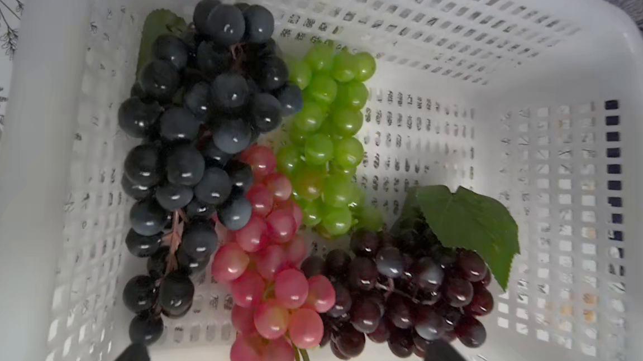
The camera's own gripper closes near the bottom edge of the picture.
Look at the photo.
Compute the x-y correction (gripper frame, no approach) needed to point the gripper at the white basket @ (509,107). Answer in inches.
Right by 7.4 in, then down by 1.1 in

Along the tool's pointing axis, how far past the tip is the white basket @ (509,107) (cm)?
22.7 cm

